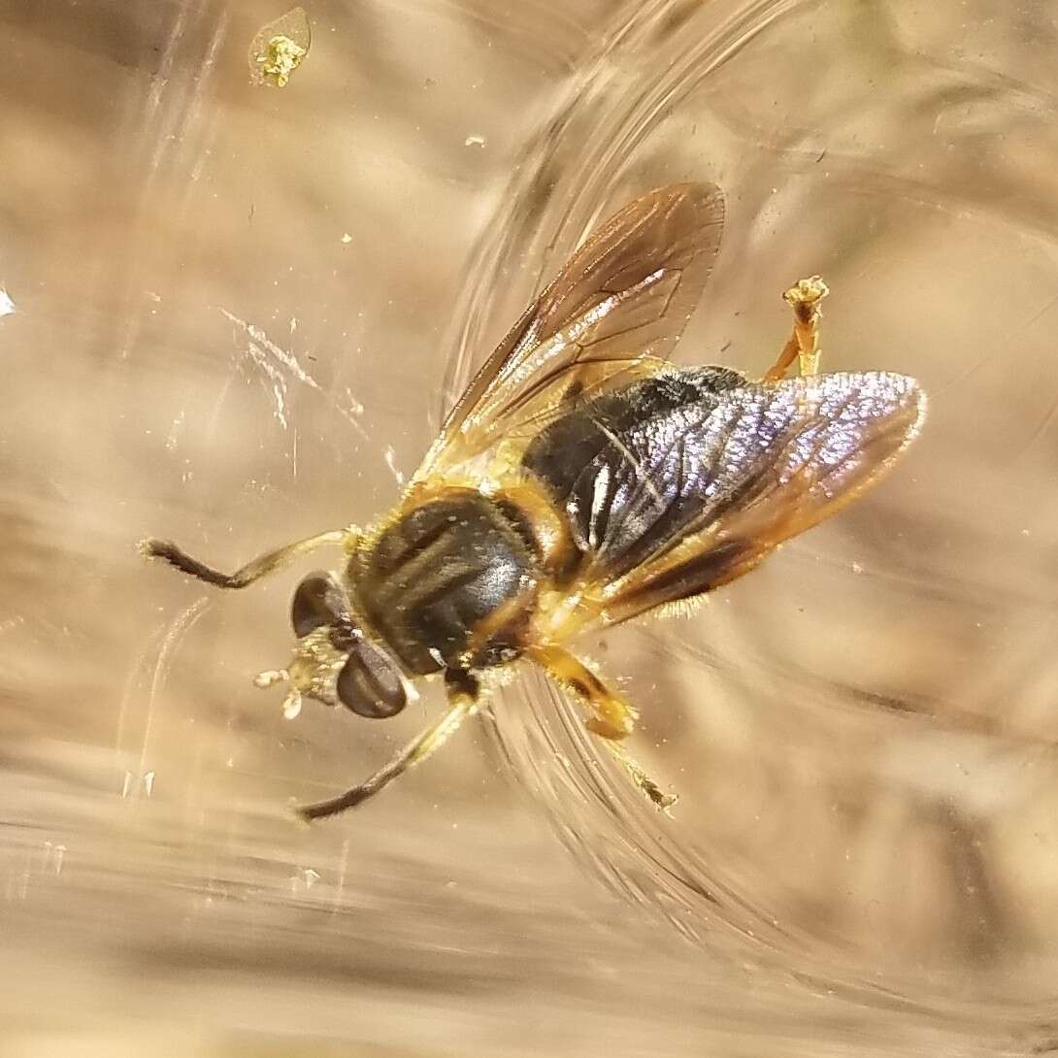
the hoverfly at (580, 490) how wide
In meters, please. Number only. 0.009
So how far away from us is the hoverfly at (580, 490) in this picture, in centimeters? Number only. 3.7
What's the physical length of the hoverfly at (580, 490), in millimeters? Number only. 13
